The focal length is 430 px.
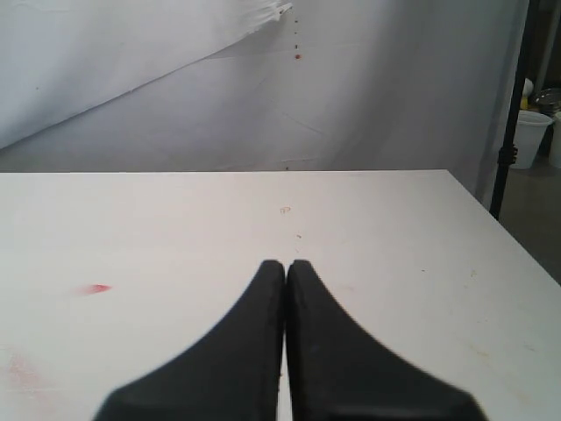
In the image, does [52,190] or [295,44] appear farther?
[295,44]

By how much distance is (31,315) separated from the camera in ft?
1.314

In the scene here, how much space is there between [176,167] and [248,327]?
958 millimetres

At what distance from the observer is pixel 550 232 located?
200.4cm

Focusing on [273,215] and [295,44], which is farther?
[295,44]

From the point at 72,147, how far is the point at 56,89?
129 mm

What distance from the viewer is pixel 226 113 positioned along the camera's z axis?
959 millimetres

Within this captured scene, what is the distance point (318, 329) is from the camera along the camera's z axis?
0.080 meters

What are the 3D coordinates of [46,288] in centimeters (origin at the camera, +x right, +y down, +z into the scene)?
(-23.2, 9.5, 43.4)

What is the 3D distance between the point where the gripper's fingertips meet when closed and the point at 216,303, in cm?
31.4

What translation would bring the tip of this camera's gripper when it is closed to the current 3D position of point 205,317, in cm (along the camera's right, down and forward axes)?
(-7.0, 8.1, 28.2)

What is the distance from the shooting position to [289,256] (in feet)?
1.618

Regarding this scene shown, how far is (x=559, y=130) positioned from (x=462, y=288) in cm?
289.0

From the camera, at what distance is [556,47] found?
11.312 feet

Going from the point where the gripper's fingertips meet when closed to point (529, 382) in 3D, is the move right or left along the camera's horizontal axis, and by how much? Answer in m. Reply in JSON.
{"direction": "right", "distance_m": 0.197}

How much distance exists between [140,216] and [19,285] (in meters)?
0.164

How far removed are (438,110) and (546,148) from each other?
2426mm

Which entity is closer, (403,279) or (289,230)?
(403,279)

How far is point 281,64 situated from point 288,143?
0.178 m

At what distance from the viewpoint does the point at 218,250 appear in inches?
19.72

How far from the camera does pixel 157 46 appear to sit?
2.903ft

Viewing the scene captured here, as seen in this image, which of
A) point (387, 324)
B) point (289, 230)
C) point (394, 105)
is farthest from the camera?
point (394, 105)

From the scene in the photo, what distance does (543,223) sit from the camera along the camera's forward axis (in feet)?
6.846

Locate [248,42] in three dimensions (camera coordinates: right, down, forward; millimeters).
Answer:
(-65, -312, 899)

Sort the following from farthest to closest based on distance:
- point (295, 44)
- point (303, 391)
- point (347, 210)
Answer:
point (295, 44) > point (347, 210) > point (303, 391)

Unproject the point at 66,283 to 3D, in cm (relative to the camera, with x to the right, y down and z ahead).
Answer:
(-21.6, 9.2, 44.2)

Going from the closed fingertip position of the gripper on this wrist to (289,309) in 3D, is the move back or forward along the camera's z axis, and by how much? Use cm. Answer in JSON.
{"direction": "back", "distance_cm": 2.0}
